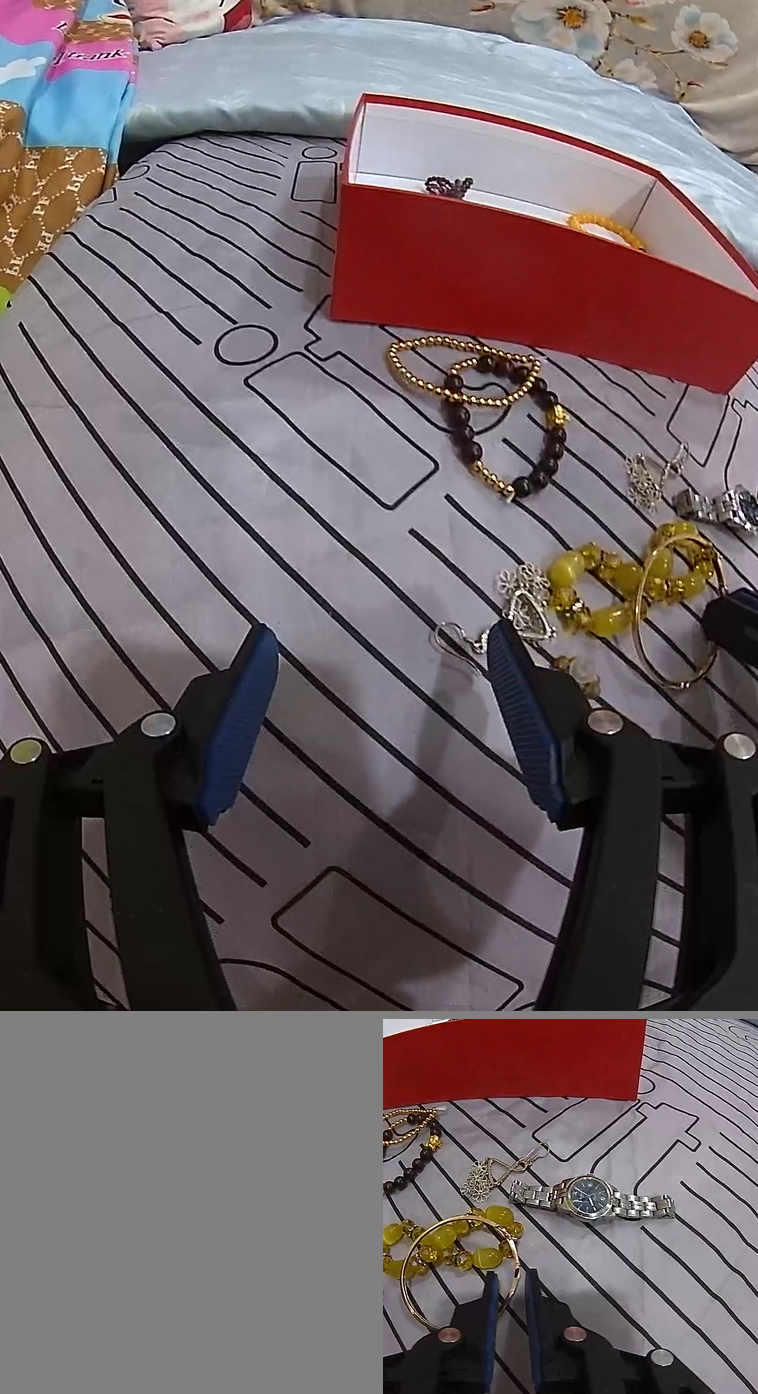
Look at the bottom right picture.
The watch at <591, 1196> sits 138 mm from the camera.
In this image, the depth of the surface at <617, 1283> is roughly 127 mm.
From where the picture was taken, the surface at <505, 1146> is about 164 mm away.
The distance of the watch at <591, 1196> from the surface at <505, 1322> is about 72 mm.
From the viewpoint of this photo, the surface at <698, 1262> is 130 mm away.
